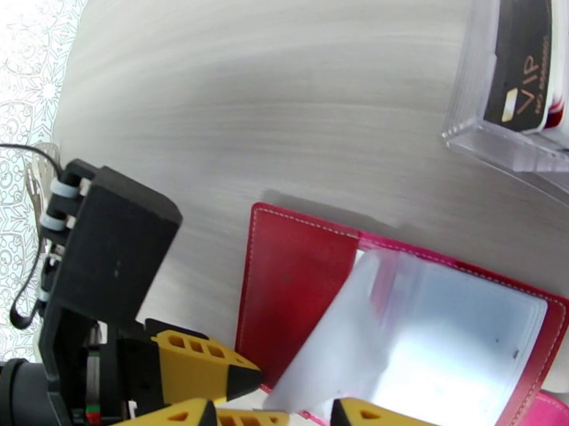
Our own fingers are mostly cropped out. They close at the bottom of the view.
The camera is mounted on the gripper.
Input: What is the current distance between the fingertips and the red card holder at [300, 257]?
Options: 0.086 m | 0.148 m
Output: 0.086 m
